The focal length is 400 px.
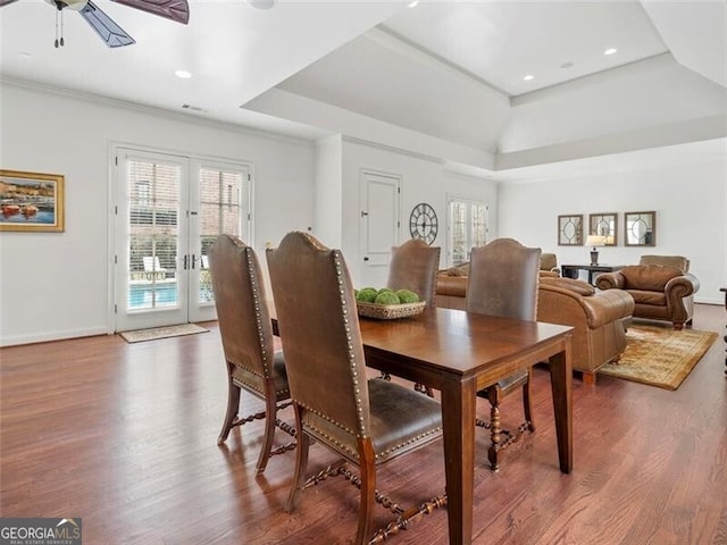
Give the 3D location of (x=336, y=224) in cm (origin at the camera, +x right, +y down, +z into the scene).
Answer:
(-42, -75, 631)

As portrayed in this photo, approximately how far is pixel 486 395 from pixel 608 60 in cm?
595

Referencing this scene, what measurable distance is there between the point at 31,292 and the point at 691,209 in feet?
35.1

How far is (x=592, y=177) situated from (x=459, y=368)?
30.9ft

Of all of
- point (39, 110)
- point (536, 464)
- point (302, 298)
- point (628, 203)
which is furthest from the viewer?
point (628, 203)

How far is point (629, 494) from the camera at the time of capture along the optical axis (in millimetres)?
1833

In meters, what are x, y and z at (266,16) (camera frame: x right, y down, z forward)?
(-0.74, -1.95, 3.09)

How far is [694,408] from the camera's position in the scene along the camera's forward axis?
280cm

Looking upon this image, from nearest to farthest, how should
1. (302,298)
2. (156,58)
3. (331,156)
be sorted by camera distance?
1. (302,298)
2. (156,58)
3. (331,156)

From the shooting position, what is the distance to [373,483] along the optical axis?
54.7 inches

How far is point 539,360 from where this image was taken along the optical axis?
5.74 ft

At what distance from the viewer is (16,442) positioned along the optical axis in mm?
2283

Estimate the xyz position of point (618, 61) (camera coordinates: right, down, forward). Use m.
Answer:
(3.69, -3.05, 5.85)

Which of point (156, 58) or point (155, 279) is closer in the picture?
point (156, 58)

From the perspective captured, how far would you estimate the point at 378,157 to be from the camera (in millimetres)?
6703

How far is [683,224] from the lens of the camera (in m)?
7.95

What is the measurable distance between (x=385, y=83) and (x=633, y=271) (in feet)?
14.6

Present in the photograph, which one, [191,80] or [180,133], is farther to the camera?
[180,133]

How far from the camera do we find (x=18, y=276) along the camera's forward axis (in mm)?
4379

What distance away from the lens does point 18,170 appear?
4.30 meters

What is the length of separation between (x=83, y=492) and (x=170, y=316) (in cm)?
384

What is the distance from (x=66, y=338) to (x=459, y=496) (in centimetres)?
500

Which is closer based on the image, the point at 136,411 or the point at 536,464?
the point at 536,464
